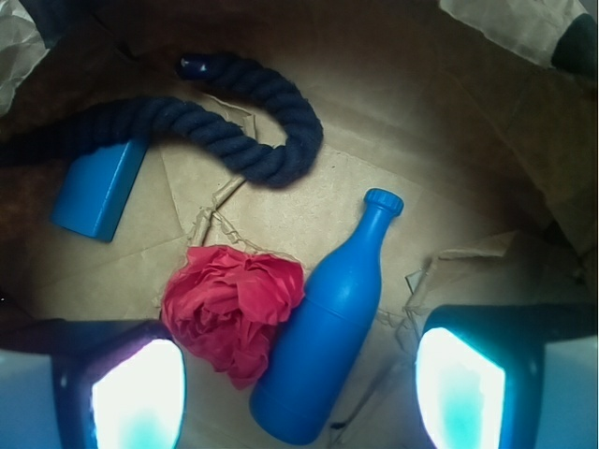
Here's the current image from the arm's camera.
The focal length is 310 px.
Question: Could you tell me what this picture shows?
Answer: A gripper's view of several items lying on creased brown paper, including a blue toy-like bottle, a crumpled red flower-like object, a dark twisted rope and a blue block.

Question: Judge whether the spot at pixel (x=350, y=311) lies more than 8 cm away from the camera.
Answer: Yep

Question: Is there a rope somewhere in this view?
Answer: Yes, there is.

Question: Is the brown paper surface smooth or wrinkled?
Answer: The brown paper is wrinkled and creased.

